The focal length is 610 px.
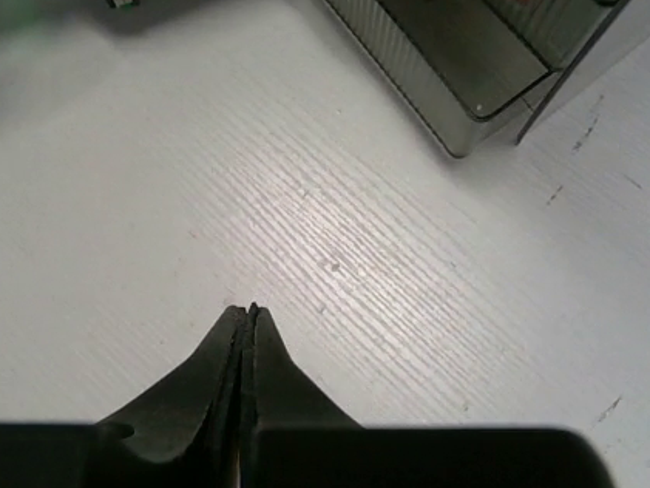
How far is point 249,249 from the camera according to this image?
12.11 inches

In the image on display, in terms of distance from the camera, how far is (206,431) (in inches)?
2.95

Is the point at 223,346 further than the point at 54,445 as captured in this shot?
Yes

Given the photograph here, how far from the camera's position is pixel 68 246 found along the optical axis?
1.015 feet

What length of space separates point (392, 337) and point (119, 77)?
20.5 centimetres

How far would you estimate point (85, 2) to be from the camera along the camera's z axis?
1.122 feet

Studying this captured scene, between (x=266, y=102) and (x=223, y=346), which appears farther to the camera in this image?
(x=266, y=102)

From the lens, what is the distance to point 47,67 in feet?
1.093

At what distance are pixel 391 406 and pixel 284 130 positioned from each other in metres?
0.151

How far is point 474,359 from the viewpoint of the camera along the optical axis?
294 mm

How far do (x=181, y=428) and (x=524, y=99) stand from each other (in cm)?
26.7

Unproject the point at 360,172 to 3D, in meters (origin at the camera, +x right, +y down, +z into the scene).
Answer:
(0.018, -0.037, 0.316)

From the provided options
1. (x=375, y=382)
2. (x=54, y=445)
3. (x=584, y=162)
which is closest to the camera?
(x=54, y=445)

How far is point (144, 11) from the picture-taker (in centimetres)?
33.9

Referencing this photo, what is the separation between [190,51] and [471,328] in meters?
0.210

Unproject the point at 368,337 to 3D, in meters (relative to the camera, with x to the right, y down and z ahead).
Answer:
(0.021, 0.046, 0.297)

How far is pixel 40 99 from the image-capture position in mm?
329

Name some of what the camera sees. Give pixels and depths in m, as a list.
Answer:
- bare table (90,230): 0.311 m
